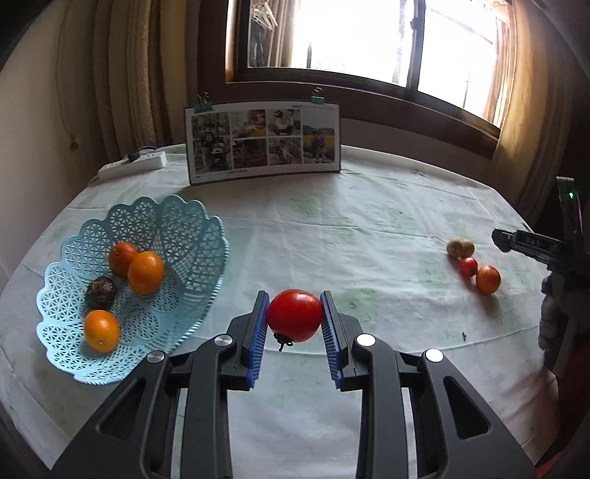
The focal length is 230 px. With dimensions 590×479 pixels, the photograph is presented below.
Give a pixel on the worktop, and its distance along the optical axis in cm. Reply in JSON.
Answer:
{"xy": [332, 229], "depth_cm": 29.5}

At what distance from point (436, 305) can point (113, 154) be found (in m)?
1.029

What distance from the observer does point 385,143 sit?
743mm

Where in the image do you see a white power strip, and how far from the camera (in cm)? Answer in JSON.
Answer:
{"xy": [132, 165], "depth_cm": 40.6}

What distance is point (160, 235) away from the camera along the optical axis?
23.5 centimetres

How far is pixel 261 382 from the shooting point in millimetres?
148

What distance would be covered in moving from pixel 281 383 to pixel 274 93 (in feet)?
2.720

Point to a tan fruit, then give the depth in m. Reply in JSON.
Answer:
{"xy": [460, 248], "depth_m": 0.256}

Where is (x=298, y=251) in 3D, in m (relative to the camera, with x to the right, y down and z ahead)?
(0.006, 0.011, 0.261)

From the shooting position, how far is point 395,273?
0.240 meters

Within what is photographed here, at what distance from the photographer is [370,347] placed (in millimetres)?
71

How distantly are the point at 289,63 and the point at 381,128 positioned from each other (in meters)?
0.487

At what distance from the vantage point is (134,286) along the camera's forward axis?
6.80 inches

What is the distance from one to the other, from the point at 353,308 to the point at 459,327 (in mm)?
129

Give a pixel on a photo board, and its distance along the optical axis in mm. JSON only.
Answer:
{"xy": [264, 142], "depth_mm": 380}

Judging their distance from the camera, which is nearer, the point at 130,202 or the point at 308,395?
the point at 308,395

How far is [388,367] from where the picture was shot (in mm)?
60

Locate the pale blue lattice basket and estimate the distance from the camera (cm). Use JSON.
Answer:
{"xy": [192, 235], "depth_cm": 22.6}

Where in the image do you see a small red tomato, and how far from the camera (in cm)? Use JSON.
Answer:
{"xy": [468, 267], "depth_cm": 23.1}

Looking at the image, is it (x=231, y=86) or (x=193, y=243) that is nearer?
(x=193, y=243)

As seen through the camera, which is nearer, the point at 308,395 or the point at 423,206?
the point at 308,395

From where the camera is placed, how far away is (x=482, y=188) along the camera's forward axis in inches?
20.07

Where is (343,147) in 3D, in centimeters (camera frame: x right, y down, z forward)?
(12.1, -22.3, 49.9)
